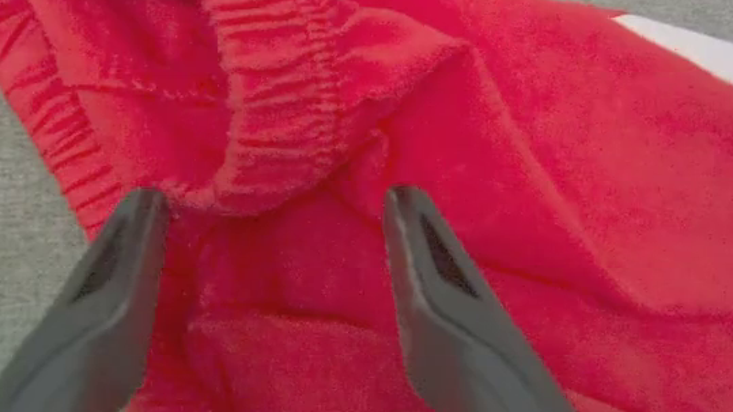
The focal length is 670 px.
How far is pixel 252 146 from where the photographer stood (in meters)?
0.100

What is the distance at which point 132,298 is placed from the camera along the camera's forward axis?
0.084 meters

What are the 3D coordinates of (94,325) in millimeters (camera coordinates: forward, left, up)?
(78, 32, -14)

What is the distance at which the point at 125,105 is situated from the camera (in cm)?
12.2

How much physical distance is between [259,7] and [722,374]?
0.421ft

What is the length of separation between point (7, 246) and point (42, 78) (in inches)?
1.35

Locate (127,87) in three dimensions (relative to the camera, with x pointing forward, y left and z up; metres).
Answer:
(0.121, 0.045, 0.022)

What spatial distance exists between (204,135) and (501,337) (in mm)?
68

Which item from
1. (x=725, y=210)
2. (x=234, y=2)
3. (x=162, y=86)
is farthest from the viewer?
(x=725, y=210)

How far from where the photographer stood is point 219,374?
0.121 meters

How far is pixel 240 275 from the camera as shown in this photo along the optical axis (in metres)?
0.128

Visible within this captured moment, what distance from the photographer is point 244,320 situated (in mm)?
124

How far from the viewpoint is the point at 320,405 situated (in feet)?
0.390

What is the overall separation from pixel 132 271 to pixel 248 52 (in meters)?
0.036

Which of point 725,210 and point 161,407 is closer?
point 161,407

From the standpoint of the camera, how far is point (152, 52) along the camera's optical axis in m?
0.126

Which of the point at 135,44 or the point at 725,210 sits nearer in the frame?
the point at 135,44
